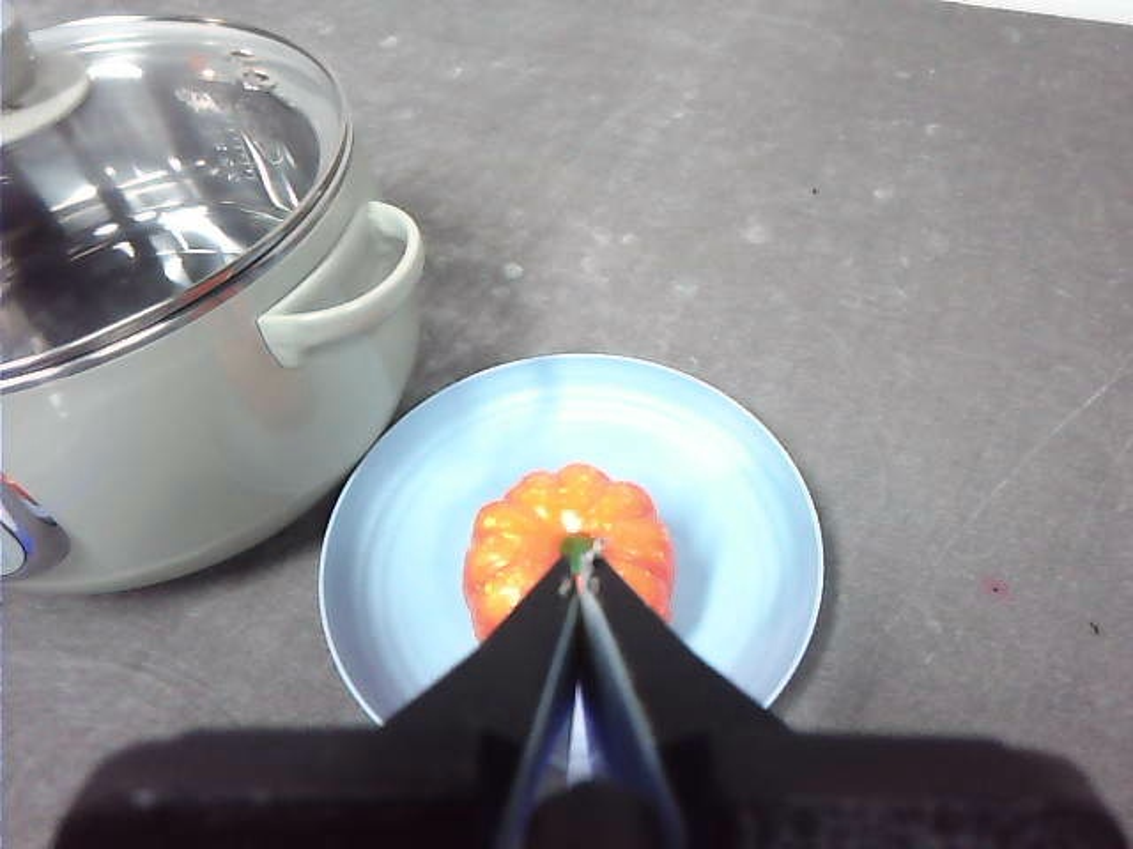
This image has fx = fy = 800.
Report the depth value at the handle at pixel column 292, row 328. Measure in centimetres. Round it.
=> approx. 27 cm
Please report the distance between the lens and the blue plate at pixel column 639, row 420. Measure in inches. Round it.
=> approx. 15 in
